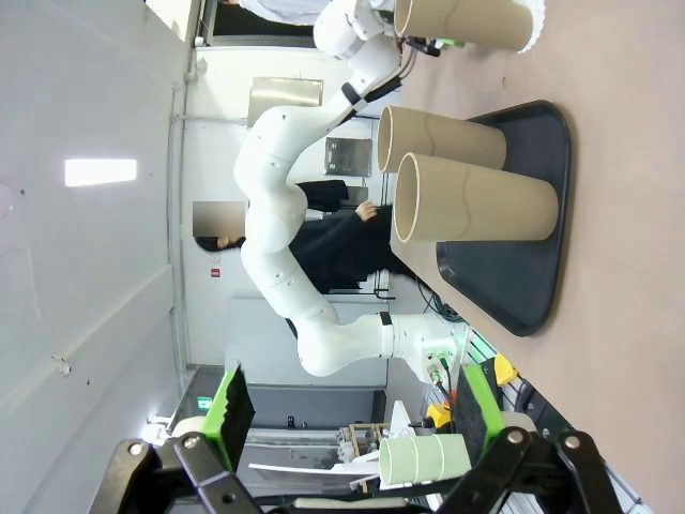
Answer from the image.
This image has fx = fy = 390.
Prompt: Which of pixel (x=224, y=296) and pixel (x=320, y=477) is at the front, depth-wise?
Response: pixel (x=320, y=477)

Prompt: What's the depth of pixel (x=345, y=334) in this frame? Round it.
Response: roughly 89 cm

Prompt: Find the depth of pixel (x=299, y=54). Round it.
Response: roughly 414 cm

